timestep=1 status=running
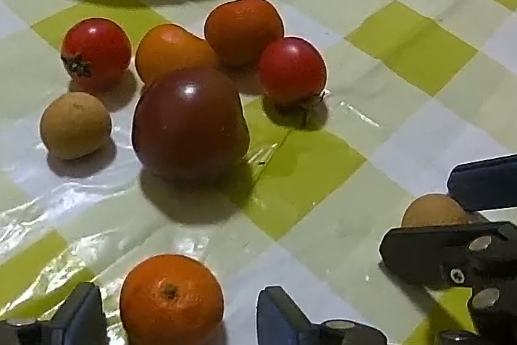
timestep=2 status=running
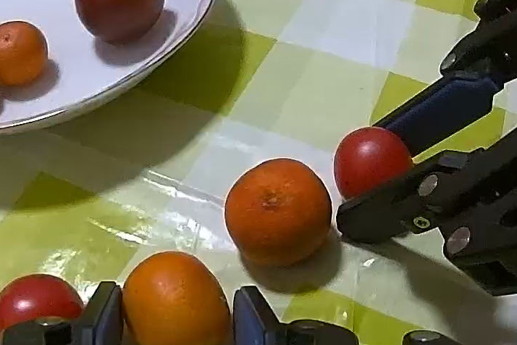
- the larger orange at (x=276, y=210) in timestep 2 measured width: 1.3 inches
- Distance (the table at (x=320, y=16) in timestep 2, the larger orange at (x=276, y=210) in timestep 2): 5.3 inches
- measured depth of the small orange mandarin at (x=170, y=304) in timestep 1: 5.7 inches
